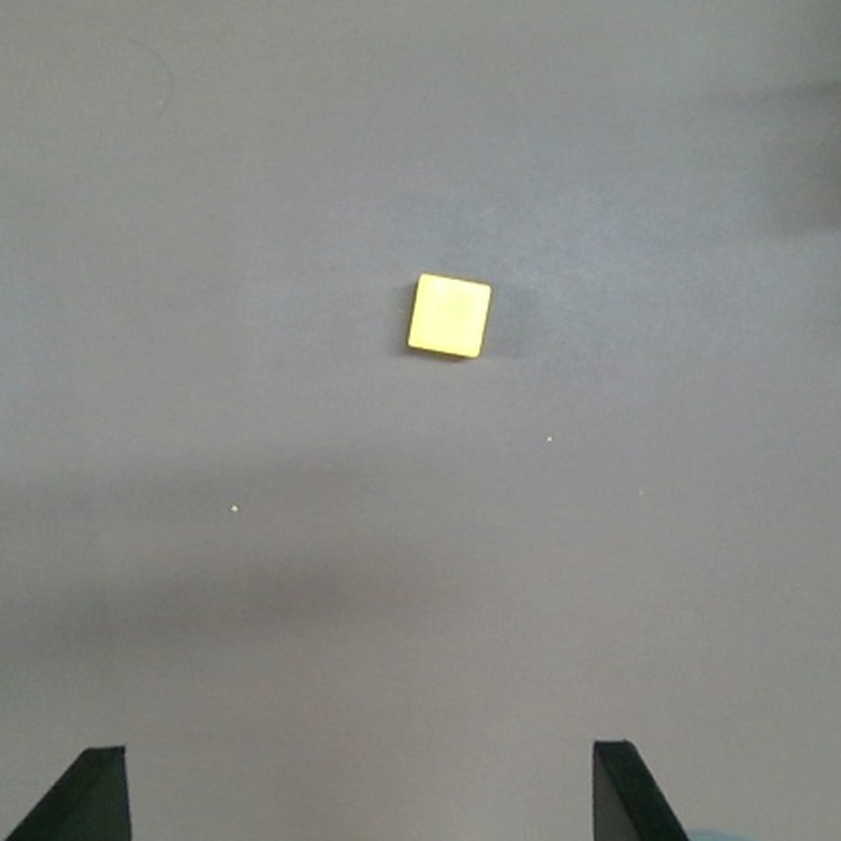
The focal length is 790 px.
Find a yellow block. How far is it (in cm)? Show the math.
Position in the image: (450, 315)
Edge pixels: (410, 310), (487, 324)
Apparent span = sqrt((487 - 410)^2 + (324 - 310)^2) = 78 px
True span ≈ 5.3 cm
Distance = focal length * true span / apparent span = 790 * 5.3 / 78 = 53.7 cm
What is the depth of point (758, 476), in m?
0.60
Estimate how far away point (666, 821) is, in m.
0.12
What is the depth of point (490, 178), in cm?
57.2
